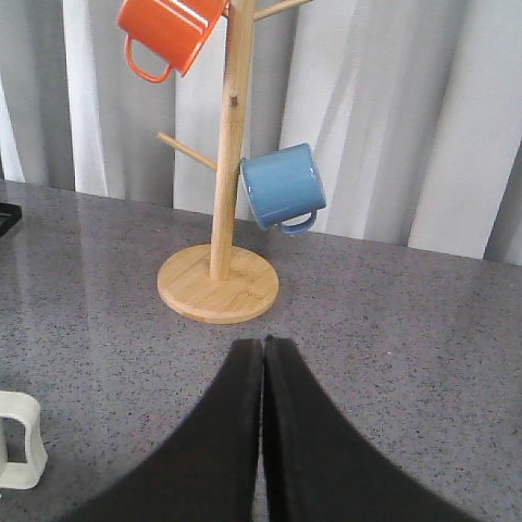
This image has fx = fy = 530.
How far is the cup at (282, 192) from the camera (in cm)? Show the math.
Physical size ≈ 6.9 cm
Edges: (249, 202), (321, 182)
Size in the image = √((321 - 249)² + (202 - 182)²) = 75 px
Distance from the camera = focal length · physical size / size in the image = 530 · 6.9 / 75 = 48.8 cm
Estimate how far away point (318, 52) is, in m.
0.581
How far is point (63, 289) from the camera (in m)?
0.552
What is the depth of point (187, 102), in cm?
64.8
